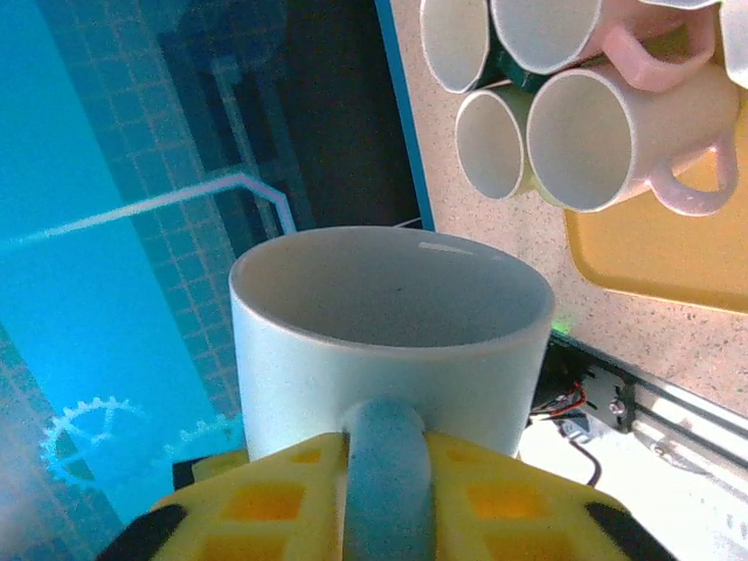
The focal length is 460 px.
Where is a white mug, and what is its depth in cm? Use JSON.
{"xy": [427, 320], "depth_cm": 15.5}
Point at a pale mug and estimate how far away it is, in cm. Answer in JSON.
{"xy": [549, 35], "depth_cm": 25.5}
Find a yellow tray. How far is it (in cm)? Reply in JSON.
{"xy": [635, 248], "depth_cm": 37.0}
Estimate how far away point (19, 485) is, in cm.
63.7
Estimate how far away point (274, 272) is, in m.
0.139
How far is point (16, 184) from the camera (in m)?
0.549
